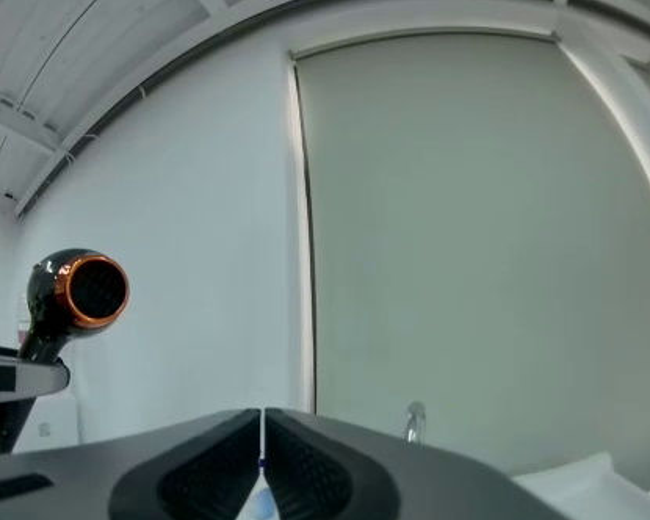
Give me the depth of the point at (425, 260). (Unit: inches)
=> approx. 25.9 inches
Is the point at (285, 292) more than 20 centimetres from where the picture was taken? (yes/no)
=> yes
